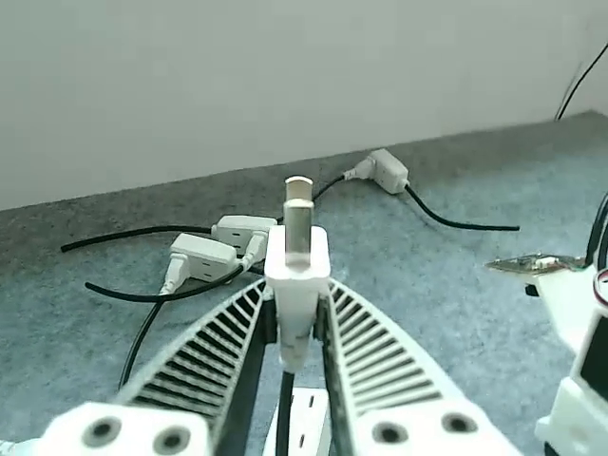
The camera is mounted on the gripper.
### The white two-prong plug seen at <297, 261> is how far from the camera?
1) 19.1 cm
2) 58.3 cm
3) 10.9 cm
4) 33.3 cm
3

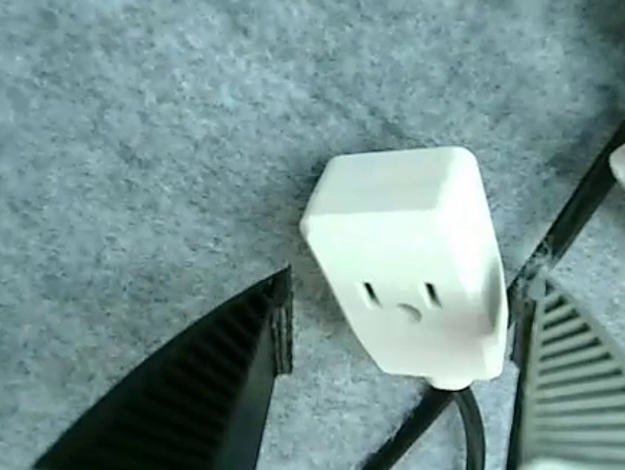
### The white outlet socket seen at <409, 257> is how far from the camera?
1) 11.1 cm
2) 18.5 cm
1

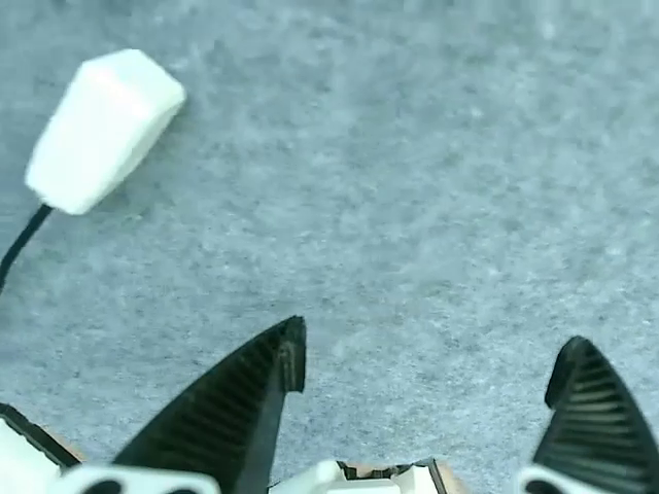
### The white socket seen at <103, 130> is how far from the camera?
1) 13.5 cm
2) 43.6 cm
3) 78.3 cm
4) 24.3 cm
1

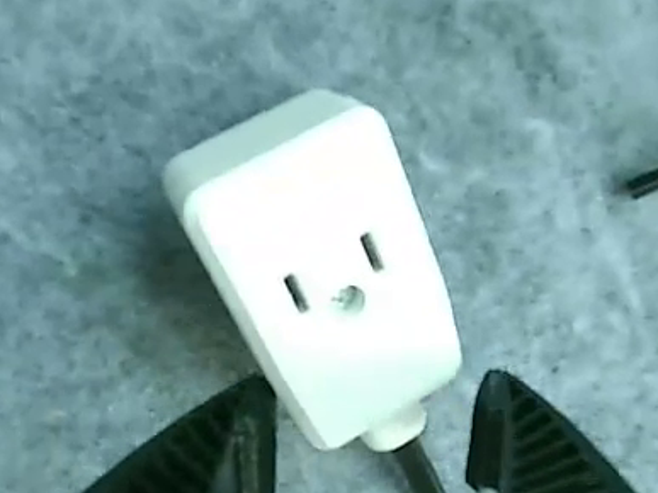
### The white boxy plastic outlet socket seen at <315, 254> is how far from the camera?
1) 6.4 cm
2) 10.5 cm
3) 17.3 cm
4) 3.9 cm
2

